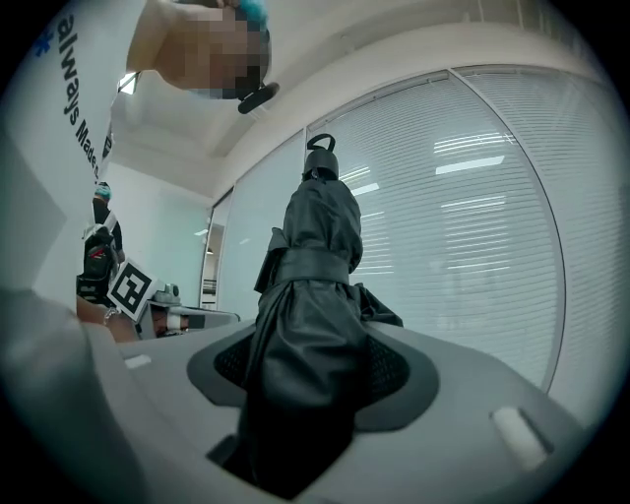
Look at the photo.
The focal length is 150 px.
Between the surface at <370, 198> and the surface at <233, 159>, the one that lies farther from the camera is the surface at <233, 159>.
Comparing the surface at <253, 146> with the surface at <197, 267>, the nearer to the camera is the surface at <253, 146>.
The range from the camera to the surface at <304, 118> is 4.4 feet.
